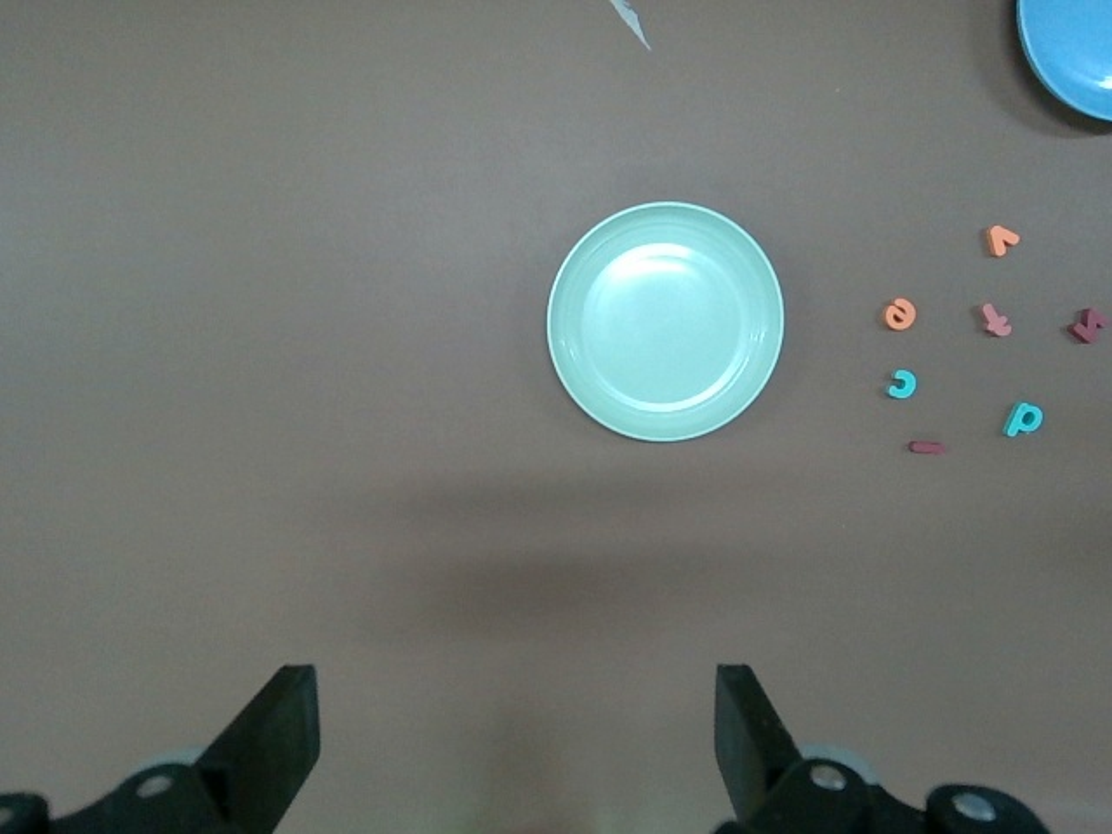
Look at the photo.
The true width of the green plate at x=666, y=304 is 20 cm.
